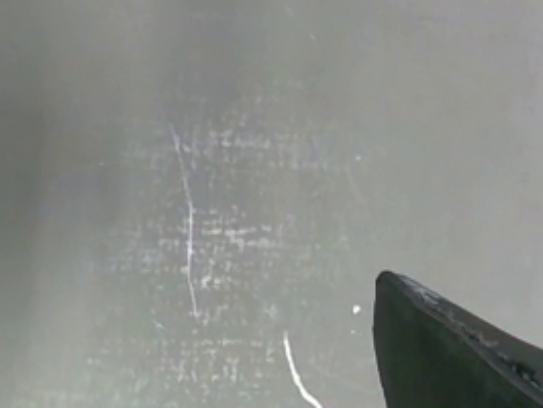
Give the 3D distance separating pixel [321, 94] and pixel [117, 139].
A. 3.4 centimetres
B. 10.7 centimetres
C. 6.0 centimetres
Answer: C
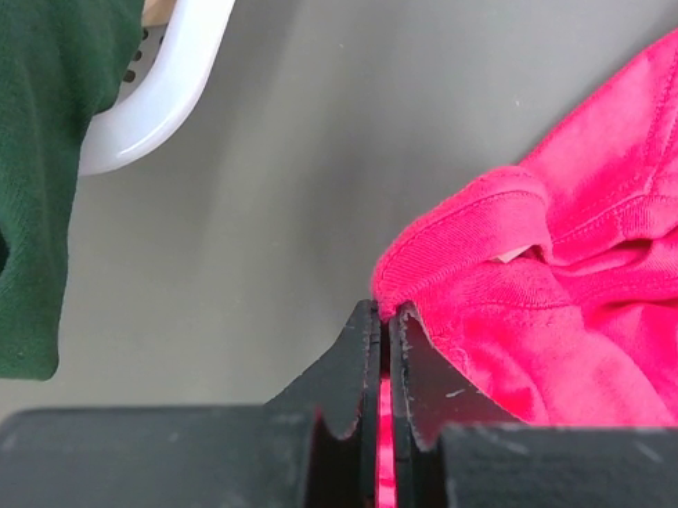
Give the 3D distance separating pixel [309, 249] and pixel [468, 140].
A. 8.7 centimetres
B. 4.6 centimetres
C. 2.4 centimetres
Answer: A
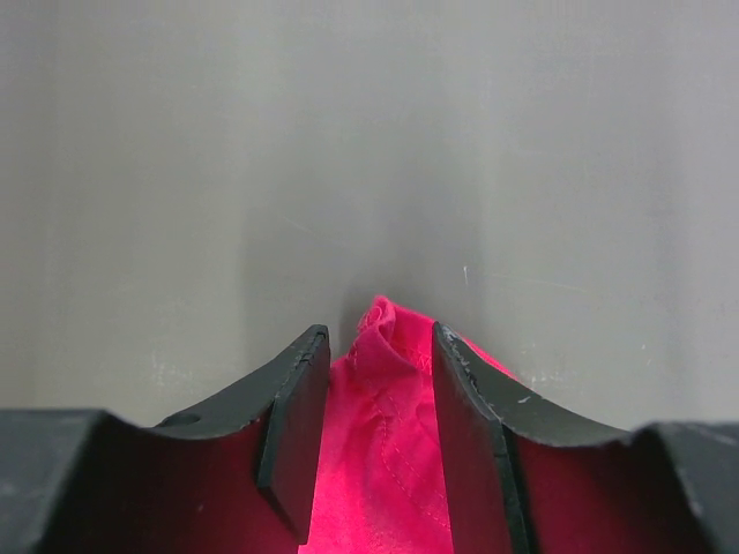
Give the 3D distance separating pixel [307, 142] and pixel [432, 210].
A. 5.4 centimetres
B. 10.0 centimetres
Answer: A
